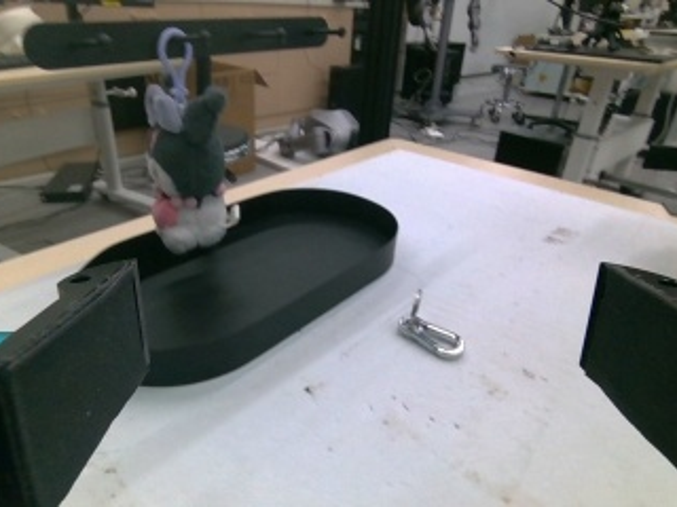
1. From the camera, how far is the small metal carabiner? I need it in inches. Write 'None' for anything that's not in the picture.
13.0
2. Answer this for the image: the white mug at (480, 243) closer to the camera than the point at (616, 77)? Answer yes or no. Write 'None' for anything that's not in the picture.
None
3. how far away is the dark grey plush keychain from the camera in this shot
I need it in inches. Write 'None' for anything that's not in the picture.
12.4
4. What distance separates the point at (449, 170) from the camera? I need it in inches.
26.3
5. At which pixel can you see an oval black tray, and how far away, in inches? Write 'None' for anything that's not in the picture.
(314, 248), 17.3 inches
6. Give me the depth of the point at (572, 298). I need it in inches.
15.5
